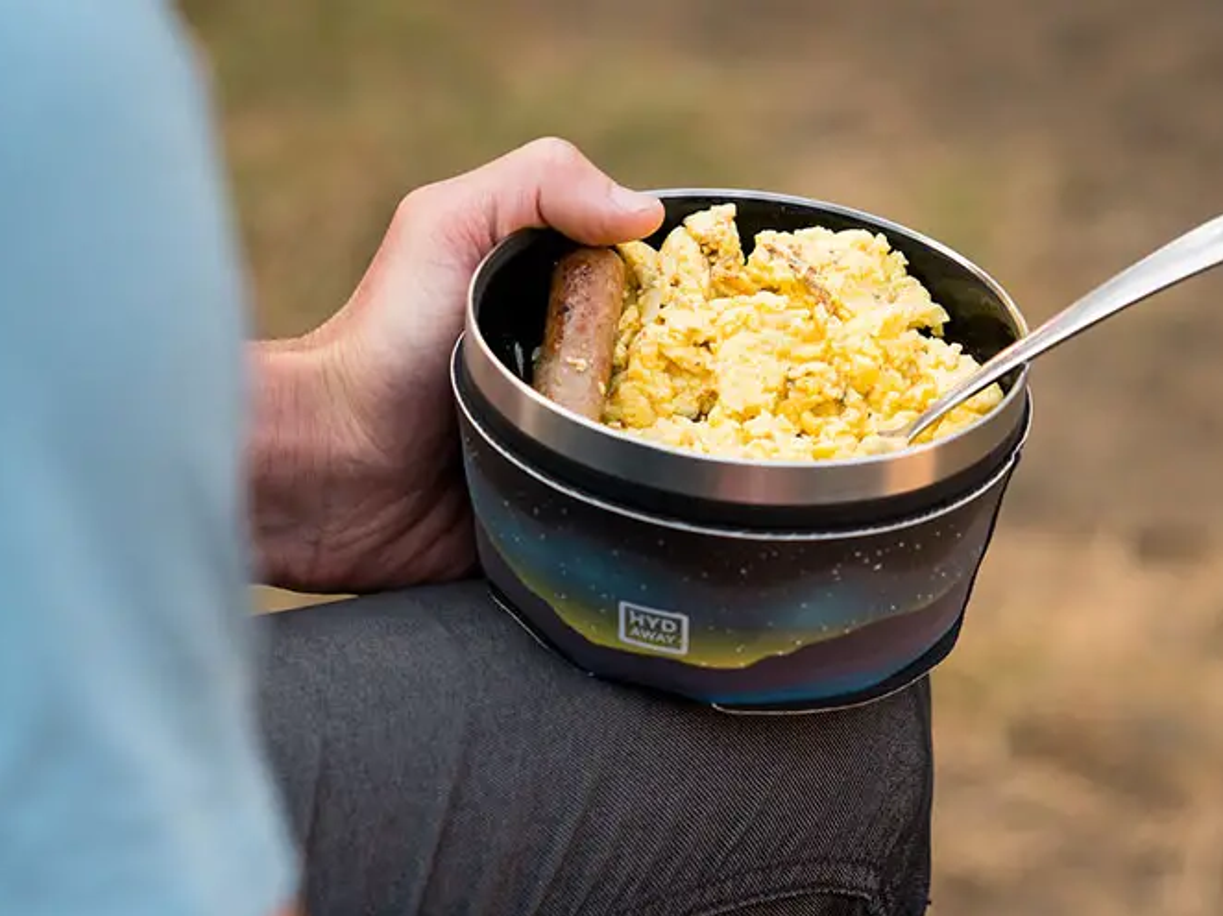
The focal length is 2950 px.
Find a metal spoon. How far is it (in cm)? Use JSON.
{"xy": [1107, 301], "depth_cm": 78.9}
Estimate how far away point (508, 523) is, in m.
0.765
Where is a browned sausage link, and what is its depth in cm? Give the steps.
Location: (581, 331)
Edges: (569, 409), (593, 250)
Apparent span = √((593 - 569)² + (409 - 250)²) = 161 px
Actual span ≈ 4.3 cm
Depth = focal length · actual span / apparent span = 2950 · 4.3 / 161 = 78.8 cm
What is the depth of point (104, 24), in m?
0.501
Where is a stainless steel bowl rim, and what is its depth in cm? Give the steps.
Location: (717, 466)
Edges: (473, 383), (1011, 427)
Apparent span = √((1011 - 473)² + (427 - 383)²) = 540 px
Actual span ≈ 13.2 cm
Depth = focal length · actual span / apparent span = 2950 · 13.2 / 540 = 72.1 cm
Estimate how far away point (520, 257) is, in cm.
82.0
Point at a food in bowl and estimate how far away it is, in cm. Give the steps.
Location: (754, 344)
Edges: (547, 329), (976, 362)
Apparent span = √((976 - 547)² + (362 - 329)²) = 430 px
Actual span ≈ 11.6 cm
Depth = focal length · actual span / apparent span = 2950 · 11.6 / 430 = 79.6 cm
